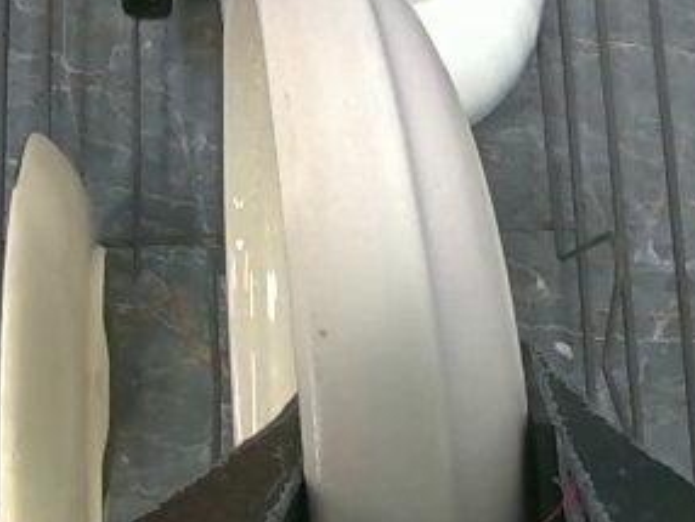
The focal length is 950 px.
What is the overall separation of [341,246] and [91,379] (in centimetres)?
15.4

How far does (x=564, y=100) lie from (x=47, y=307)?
236 mm

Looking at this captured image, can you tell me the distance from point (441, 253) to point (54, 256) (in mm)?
147

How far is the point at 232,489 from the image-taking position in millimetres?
91

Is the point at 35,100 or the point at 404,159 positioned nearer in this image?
the point at 404,159

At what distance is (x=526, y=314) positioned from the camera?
36.7 centimetres

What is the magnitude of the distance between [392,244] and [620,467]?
0.03 metres

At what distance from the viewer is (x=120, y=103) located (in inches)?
14.59

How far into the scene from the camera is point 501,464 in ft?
0.33

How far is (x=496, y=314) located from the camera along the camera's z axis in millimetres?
106

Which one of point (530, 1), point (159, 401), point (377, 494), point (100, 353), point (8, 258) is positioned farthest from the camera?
point (159, 401)

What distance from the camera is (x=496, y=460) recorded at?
10.1 centimetres

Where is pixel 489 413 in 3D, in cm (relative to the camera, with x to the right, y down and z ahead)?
(1.5, 1.6, 10.2)

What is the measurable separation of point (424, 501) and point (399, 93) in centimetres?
4.7

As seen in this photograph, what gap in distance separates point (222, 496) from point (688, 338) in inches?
12.34

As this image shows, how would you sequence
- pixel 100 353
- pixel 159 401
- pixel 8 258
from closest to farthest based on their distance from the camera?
pixel 8 258
pixel 100 353
pixel 159 401

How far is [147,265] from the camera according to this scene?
14.25 inches

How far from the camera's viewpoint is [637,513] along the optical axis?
81mm

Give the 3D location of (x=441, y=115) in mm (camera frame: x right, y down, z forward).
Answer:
(11, -18, 115)

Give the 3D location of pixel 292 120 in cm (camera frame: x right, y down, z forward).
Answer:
(-0.6, -1.6, 10.7)

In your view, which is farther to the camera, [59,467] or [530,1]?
[530,1]

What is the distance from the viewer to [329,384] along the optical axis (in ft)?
0.32
